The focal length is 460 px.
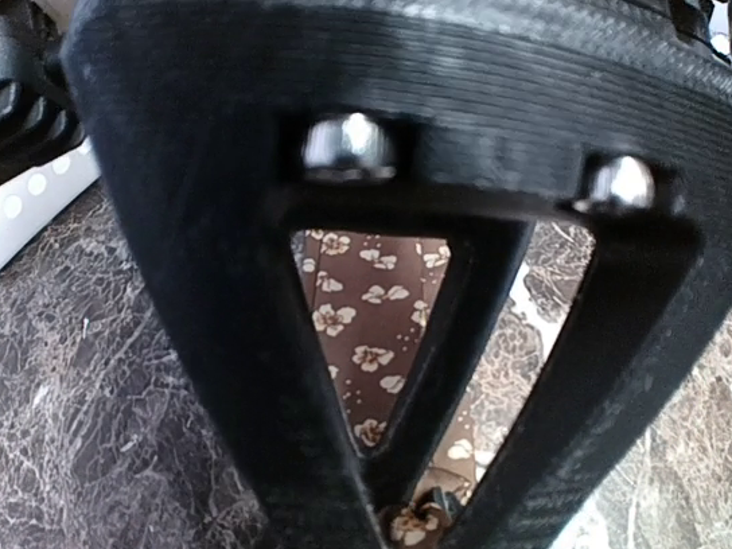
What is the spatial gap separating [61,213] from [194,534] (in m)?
0.159

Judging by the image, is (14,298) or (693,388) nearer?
(693,388)

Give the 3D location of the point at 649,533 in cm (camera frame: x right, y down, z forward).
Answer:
(7.6, 6.9, 9.4)

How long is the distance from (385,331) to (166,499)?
0.255 ft

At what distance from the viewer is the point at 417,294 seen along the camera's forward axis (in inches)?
5.56

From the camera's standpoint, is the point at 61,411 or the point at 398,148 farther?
the point at 61,411

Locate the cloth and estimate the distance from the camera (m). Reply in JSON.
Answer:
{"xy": [365, 310], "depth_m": 0.139}

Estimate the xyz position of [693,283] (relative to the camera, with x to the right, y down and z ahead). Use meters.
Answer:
(0.028, 0.001, 0.033)

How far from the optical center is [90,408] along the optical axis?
120mm

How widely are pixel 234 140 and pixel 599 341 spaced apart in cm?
3.5

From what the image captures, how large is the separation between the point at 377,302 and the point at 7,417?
12.9 centimetres

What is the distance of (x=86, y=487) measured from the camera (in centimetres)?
10.3

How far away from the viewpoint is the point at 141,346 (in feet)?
0.444

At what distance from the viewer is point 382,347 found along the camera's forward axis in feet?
0.424

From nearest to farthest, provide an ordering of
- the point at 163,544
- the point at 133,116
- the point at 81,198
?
the point at 133,116, the point at 163,544, the point at 81,198

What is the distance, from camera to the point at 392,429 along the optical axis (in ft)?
0.292

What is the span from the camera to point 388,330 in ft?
0.437

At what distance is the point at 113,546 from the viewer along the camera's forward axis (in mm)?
93
